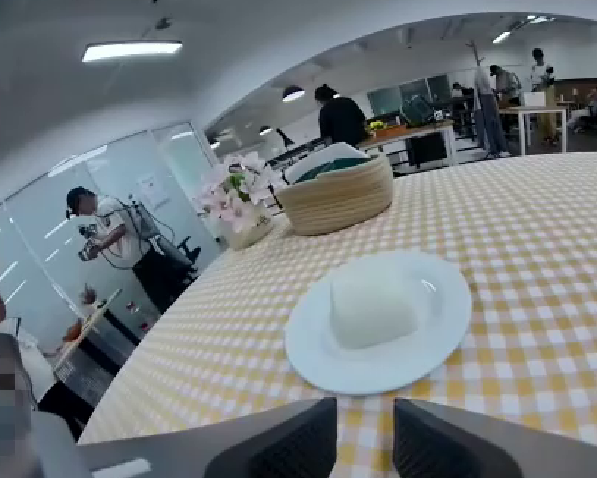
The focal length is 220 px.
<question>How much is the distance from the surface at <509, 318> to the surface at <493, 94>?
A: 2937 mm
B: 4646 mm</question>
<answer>A: 2937 mm</answer>
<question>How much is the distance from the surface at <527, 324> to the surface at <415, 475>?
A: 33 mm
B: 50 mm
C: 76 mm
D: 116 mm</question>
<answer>D: 116 mm</answer>
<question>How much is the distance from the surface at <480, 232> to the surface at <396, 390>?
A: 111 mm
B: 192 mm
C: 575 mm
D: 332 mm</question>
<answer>B: 192 mm</answer>
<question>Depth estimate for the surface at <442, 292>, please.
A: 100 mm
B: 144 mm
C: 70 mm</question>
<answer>B: 144 mm</answer>
